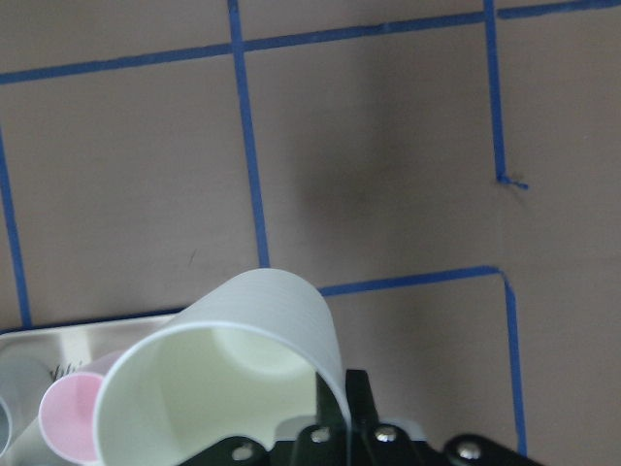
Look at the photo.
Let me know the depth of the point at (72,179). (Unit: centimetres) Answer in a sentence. Measured from the camera, the point at (72,179) is 43.3 cm away.
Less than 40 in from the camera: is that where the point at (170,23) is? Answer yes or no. yes
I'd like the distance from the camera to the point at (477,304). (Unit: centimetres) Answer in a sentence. The distance from the camera to the point at (477,304) is 45.3 cm.
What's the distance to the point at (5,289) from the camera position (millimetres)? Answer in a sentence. Looking through the camera, the point at (5,289) is about 441 mm away.
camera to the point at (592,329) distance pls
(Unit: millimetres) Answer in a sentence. The camera is separated from the point at (592,329) by 458 mm.
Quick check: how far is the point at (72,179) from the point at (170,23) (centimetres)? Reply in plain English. Straight-line distance, the point at (72,179) to the point at (170,23): 17.5 cm.
